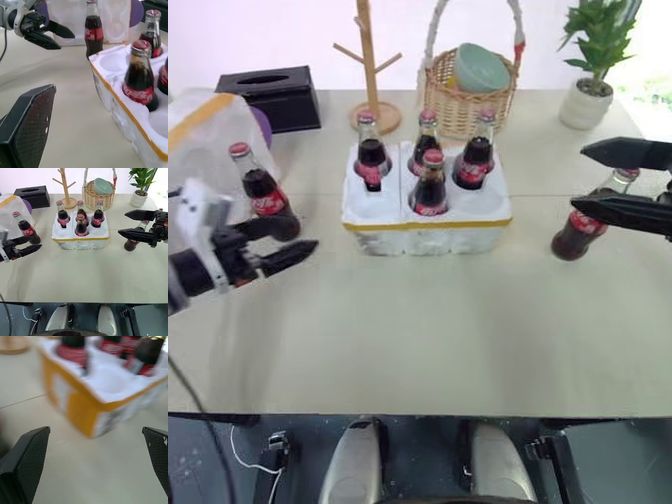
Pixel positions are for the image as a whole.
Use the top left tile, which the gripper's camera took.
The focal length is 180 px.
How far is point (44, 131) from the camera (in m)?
0.082
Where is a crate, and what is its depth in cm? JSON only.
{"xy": [144, 130], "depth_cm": 23.6}
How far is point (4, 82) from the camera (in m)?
0.500
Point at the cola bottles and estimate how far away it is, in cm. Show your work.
Pixel: (139, 83)
Opposite edges: (132, 43), (141, 103)
Apparent size = sqrt((141 - 132)^2 + (103 - 43)^2) = 61 px
Real size: about 9.3 cm
Depth = focal length * real size / apparent size = 180 * 9.3 / 61 = 27.4 cm
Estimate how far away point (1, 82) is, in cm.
49.9
